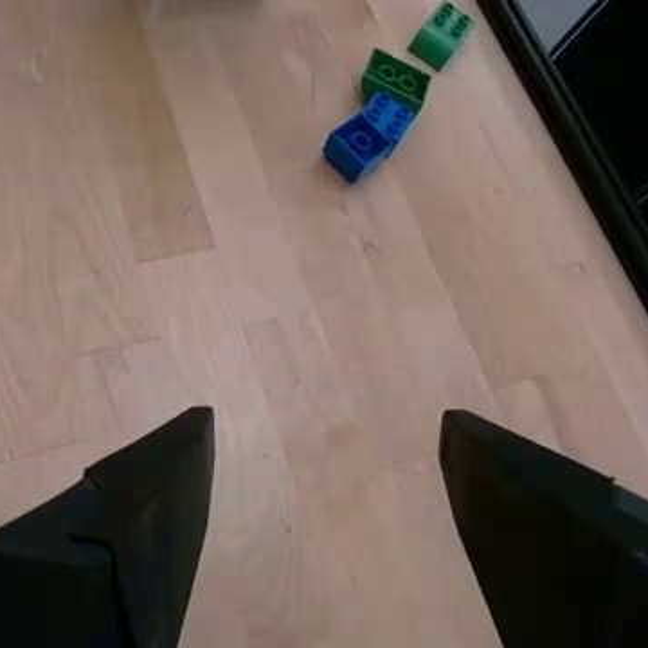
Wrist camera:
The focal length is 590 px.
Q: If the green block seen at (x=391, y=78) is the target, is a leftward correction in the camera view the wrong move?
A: yes
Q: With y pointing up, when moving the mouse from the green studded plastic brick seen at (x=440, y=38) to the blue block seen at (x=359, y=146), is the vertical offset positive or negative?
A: negative
